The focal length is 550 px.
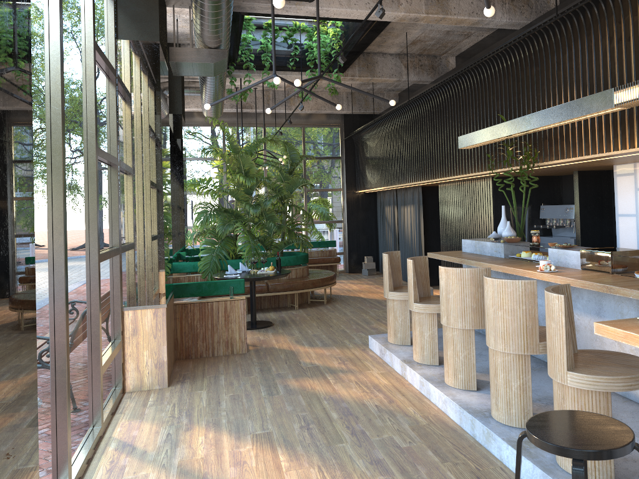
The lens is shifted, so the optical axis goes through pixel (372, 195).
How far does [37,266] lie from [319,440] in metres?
2.17

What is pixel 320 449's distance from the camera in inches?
147

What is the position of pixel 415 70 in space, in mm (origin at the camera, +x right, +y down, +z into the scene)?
(805, -2312, 10291)

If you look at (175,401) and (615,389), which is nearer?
(615,389)

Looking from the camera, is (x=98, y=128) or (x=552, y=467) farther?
(x=98, y=128)

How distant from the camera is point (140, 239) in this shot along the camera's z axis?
517 centimetres

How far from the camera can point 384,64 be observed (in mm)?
10126

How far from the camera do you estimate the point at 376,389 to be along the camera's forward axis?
494cm

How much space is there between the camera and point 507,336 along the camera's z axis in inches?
143

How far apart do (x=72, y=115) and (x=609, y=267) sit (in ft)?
13.2

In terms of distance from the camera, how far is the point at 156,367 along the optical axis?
5.17 metres

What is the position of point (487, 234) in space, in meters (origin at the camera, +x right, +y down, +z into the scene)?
(1.76, 0.61, 8.47)

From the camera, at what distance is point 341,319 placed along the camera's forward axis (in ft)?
26.6

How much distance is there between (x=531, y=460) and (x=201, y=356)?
419 centimetres

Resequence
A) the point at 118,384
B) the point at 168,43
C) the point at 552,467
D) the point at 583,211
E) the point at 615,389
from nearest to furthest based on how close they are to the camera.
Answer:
the point at 615,389, the point at 552,467, the point at 118,384, the point at 583,211, the point at 168,43

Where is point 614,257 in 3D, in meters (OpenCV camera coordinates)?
(1.84, 0.47, 4.20)

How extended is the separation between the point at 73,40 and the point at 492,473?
392cm

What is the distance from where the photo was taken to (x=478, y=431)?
3755mm

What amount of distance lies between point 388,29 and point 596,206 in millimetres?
4136

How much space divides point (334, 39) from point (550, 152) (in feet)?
12.7

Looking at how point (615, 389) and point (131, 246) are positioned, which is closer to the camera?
point (615, 389)

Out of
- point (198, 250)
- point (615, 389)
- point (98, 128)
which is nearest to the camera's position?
point (615, 389)

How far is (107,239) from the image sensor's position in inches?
189
